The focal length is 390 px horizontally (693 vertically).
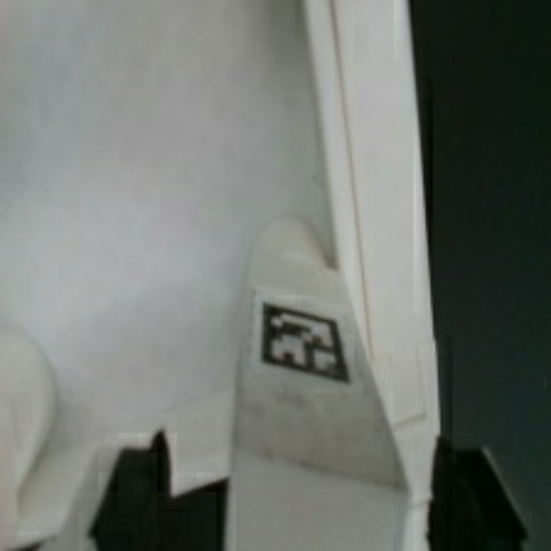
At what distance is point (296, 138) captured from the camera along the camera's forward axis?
0.466 ft

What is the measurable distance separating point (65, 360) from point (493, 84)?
175mm

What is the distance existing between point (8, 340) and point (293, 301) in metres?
0.119

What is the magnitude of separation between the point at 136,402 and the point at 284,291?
0.084m

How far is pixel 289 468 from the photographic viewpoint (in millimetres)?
69

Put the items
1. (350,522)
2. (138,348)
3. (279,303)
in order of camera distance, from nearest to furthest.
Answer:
(350,522), (279,303), (138,348)

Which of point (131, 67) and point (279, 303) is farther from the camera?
point (131, 67)

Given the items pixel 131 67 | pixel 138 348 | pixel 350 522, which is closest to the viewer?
pixel 350 522

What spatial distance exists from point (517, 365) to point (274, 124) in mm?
117

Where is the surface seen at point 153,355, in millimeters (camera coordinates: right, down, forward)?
(-51, 19, 158)

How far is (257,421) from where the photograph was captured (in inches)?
2.99

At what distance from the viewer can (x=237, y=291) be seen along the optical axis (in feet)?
0.503

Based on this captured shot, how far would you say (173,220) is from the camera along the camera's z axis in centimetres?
14.7

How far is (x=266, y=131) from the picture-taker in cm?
14.1

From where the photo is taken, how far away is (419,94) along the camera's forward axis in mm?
142

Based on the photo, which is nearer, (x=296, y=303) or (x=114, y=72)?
(x=296, y=303)

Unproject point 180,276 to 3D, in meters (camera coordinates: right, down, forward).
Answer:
(-0.039, 0.001, 0.152)

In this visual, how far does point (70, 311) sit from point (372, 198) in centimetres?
11.8

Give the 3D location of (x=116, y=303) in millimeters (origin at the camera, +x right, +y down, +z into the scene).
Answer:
(-64, 7, 153)

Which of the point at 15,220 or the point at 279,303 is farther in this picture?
the point at 15,220

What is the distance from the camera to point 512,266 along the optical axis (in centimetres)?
15.5

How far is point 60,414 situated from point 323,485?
136 mm

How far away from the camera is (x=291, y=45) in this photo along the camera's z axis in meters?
0.135
